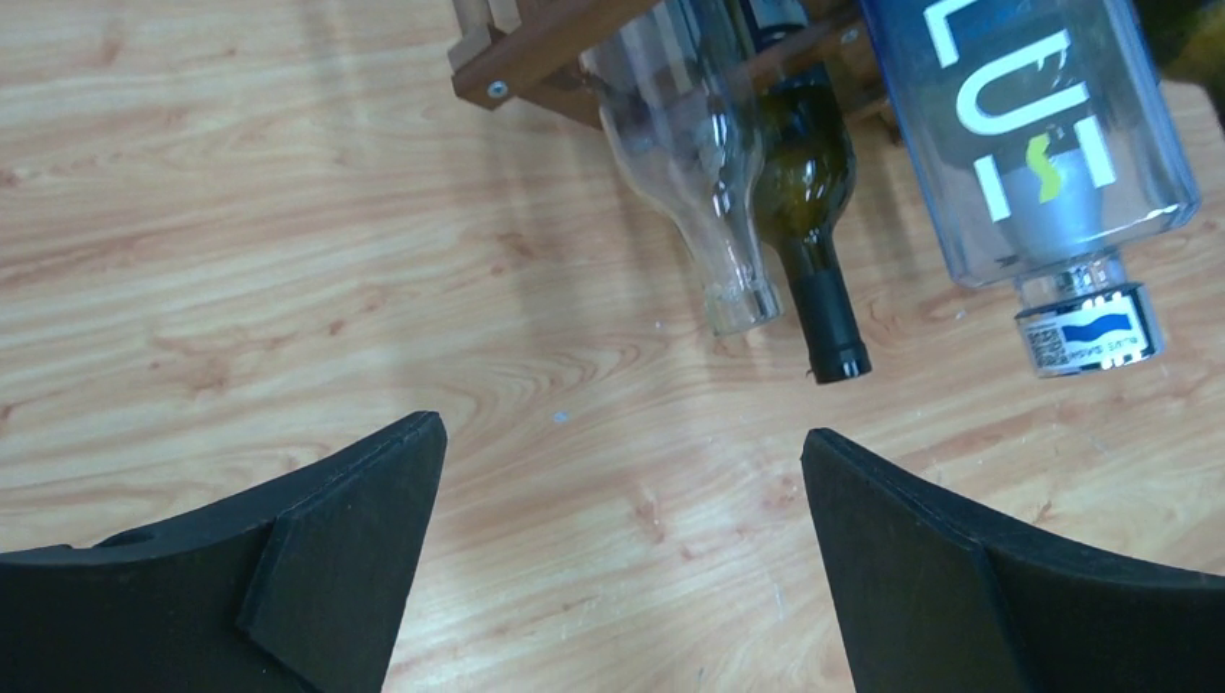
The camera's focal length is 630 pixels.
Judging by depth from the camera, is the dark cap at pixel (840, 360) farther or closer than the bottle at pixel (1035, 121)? Farther
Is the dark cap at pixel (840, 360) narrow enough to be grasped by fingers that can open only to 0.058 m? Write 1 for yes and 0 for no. 1
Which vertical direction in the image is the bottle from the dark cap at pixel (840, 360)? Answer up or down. Up
